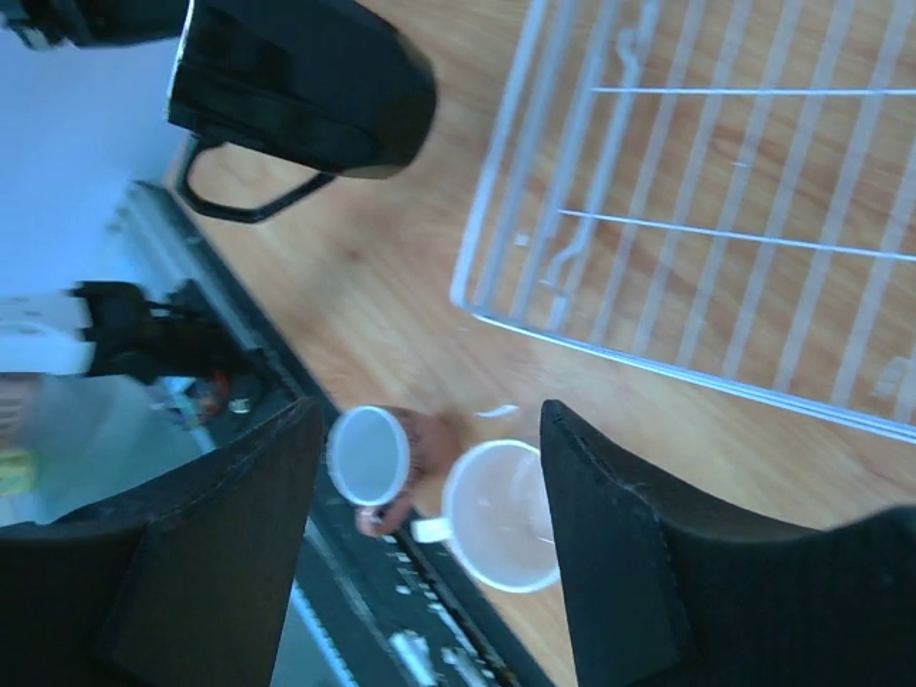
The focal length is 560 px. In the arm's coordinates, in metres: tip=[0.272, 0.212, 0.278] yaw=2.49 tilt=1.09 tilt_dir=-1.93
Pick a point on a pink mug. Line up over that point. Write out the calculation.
Pink mug: pixel (382, 450)
Spot straight below the gripper: (636, 418)
Offset right in the image ≈ -0.181 m
Offset up in the image ≈ -0.023 m
Image right, in the arm's axes = (cos(yaw), sin(yaw)) = (cos(2.49), sin(2.49)) = (-0.795, 0.606)
Image up, in the arm's axes = (-sin(yaw), cos(yaw)) = (-0.606, -0.795)
Move = offset right × image right + offset up × image up = -0.181 × (-0.795, 0.606) + (-0.023) × (-0.606, -0.795) = (0.158, -0.091) m
Target = tip + move = (0.272, 0.212) + (0.158, -0.091) = (0.430, 0.121) m
Distance to move = √(0.158² + (-0.091)²) = 0.182 m
Lined up already (within 0.02 m)? 0.182 ≥ 0.02, so no
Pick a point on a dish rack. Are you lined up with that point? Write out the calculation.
Dish rack: pixel (692, 213)
Spot straight below the gripper: (636, 418)
Offset right in the image ≈ 0.045 m
Offset up in the image ≈ 0.136 m
Image right, in the arm's axes = (cos(yaw), sin(yaw)) = (cos(2.49), sin(2.49)) = (-0.795, 0.606)
Image up, in the arm's axes = (-sin(yaw), cos(yaw)) = (-0.606, -0.795)
Move = offset right × image right + offset up × image up = 0.045 × (-0.795, 0.606) + 0.136 × (-0.606, -0.795) = (-0.118, -0.081) m
Target = tip + move = (0.272, 0.212) + (-0.118, -0.081) = (0.154, 0.131) m
Distance to move = √((-0.118)² + (-0.081)²) = 0.143 m
Lined up (within 0.02 m)? 0.143 ≥ 0.02, so no
